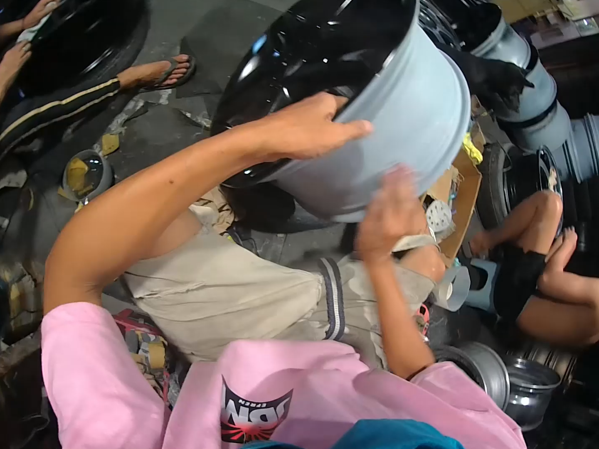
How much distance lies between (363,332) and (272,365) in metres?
0.238

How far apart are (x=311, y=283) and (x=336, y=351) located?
0.129 metres

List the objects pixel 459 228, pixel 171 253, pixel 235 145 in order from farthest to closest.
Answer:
pixel 459 228 > pixel 171 253 > pixel 235 145

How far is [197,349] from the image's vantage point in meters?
0.318

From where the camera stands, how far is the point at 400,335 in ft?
1.204

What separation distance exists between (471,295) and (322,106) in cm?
109.6

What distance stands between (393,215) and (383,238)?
0.126 ft

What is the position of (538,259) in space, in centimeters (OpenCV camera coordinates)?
(82.9, 10.3, 58.7)

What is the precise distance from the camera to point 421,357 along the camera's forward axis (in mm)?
346

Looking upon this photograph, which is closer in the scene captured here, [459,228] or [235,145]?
[235,145]

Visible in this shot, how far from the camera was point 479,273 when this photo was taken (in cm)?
105.9

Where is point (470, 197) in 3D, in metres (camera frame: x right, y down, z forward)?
(0.712, -0.127, 0.896)

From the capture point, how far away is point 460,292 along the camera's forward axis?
31.65 inches

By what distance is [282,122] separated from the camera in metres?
0.212

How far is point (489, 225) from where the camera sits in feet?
3.196

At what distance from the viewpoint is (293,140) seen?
0.700 feet

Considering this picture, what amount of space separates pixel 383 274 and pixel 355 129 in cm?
25.1

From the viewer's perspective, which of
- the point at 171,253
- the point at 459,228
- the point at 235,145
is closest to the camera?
the point at 235,145

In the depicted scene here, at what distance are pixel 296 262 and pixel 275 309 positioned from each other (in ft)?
1.319

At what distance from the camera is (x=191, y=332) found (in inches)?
11.68

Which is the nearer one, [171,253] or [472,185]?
[171,253]

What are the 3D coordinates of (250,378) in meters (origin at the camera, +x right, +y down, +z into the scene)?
(-0.062, 0.180, 0.259)
